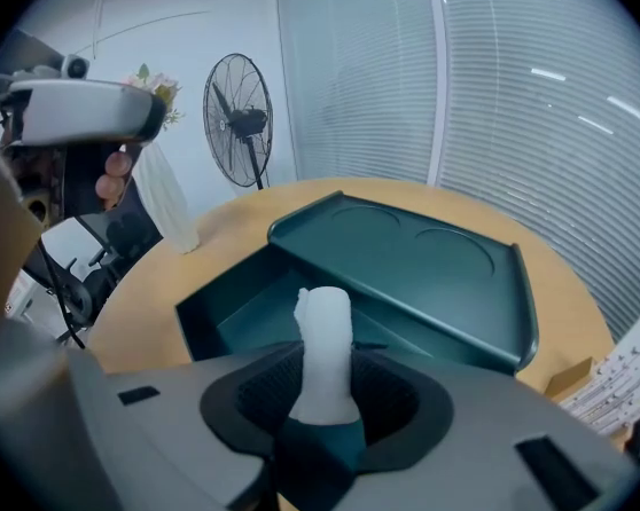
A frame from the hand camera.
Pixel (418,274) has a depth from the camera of 13.0 cm.
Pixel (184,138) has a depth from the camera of 95.0 cm.
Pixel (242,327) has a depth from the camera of 17.8 cm.
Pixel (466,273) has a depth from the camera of 12.3 cm.
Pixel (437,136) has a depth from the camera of 43.6 cm.
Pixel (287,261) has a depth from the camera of 21.5 cm.
